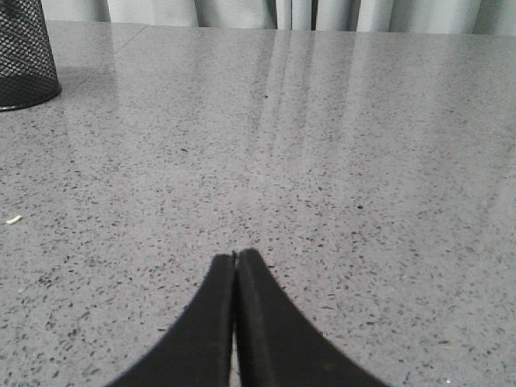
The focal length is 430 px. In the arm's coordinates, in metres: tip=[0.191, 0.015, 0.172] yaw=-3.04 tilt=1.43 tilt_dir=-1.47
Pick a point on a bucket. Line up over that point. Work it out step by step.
Bucket: at (2, 40)
Going straight down, the gripper lands: below the picture
Error right in the picture: about -0.179 m
Error up in the picture: about 0.259 m
Picture right, in the arm's axes = (cos(yaw), sin(yaw)) = (cos(-3.04), sin(-3.04)) = (-0.995, -0.101)
Picture up, in the arm's axes = (-sin(yaw), cos(yaw)) = (0.101, -0.995)
Move = error right * picture right + error up * picture up = -0.179 * (-0.995, -0.101) + 0.259 * (0.101, -0.995) = (0.204, -0.240) m
Goal = tip + move = (0.191, 0.015) + (0.204, -0.240) = (0.395, -0.225) m
Distance to move = sqrt(0.204^2 + (-0.240)^2) = 0.315 m
Already lined up (within 0.02 m)? 0.315 >= 0.02, so no
